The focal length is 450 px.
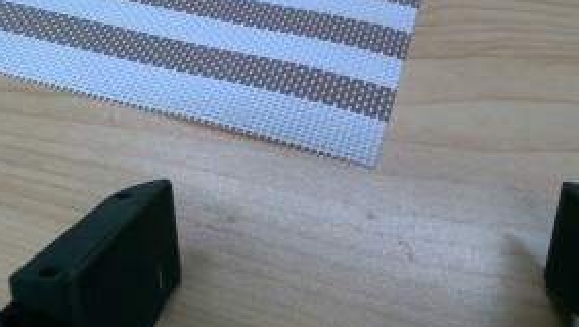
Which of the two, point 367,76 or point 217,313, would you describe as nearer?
point 217,313

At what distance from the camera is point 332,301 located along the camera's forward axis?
9.8 cm

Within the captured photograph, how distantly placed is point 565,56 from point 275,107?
89mm

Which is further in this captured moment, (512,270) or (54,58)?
(54,58)

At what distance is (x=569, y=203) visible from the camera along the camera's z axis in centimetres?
7.9

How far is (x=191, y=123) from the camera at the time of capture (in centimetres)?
12.4

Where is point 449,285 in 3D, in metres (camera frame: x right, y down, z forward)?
(0.037, 0.028, 0.098)

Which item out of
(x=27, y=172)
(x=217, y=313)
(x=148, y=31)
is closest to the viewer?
(x=217, y=313)

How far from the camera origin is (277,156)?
0.117 m

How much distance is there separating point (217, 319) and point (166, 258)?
0.85 inches

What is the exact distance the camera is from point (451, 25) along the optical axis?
137 mm

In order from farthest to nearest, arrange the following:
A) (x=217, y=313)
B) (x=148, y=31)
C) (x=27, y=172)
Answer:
(x=148, y=31) > (x=27, y=172) > (x=217, y=313)

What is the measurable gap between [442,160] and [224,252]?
0.060 metres

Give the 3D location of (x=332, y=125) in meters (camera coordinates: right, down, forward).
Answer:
(0.012, -0.010, 0.120)

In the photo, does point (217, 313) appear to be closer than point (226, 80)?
Yes

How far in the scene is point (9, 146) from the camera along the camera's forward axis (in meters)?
0.124

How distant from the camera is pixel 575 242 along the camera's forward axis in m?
0.078

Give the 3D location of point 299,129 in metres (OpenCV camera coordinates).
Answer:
(0.003, -0.009, 0.120)

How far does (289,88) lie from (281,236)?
0.044 m

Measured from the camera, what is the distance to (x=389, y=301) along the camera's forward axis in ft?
0.319

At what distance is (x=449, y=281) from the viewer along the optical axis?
0.323 feet
